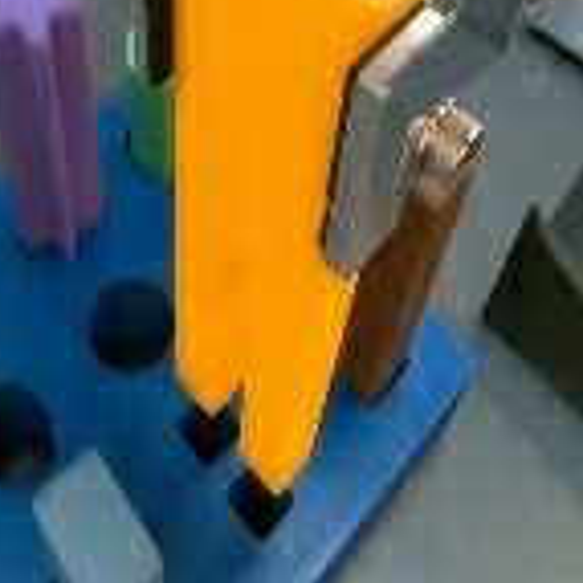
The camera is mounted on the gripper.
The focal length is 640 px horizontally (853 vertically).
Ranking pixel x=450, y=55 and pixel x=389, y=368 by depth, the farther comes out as pixel x=389, y=368.
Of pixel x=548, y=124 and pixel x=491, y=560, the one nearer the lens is pixel x=491, y=560.
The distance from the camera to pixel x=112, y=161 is 355 millimeters.
